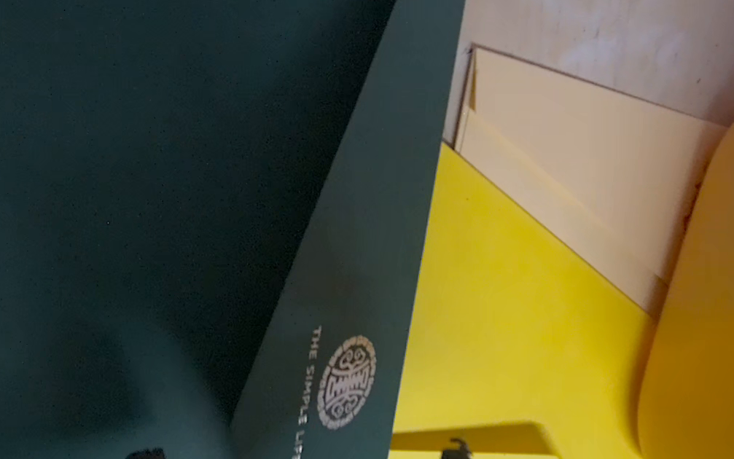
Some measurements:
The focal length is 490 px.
Q: Tell me which of the cream envelope @ (568, 149) and the dark green envelope @ (114, 125) is more distant from the lens.
A: cream envelope
Q: Distance between the cream envelope @ (568, 149) and the dark green envelope @ (114, 125) please
Give it in inches. Number only.
A: 5.0
Q: What's the depth of the yellow envelope @ (517, 315) in this frame, in inches? Number only.
A: 6.2
Q: How far is pixel (377, 366) to the yellow envelope @ (517, 315), in inches? Number only.
A: 2.2
Q: Length of the straight line joining pixel (17, 253) and pixel (372, 283), in inches? Number only.
A: 2.9
